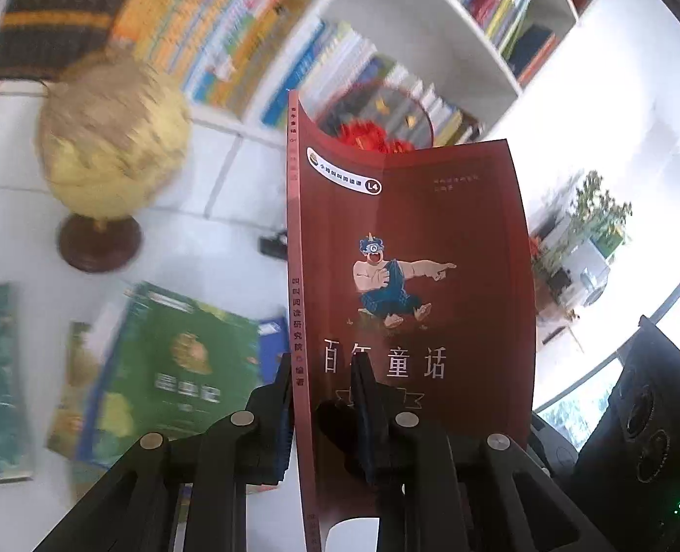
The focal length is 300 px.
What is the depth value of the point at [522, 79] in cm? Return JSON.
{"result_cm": 50.2}

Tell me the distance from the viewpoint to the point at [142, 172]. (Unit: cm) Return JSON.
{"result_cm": 23.3}

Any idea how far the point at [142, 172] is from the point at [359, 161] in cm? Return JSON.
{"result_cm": 21.0}

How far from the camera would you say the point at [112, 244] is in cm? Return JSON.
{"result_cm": 33.0}

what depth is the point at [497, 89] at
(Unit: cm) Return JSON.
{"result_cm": 57.4}

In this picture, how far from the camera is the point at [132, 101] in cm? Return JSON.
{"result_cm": 19.2}

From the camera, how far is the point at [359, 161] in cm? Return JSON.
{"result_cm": 18.2}

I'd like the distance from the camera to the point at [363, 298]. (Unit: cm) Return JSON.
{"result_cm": 16.8}

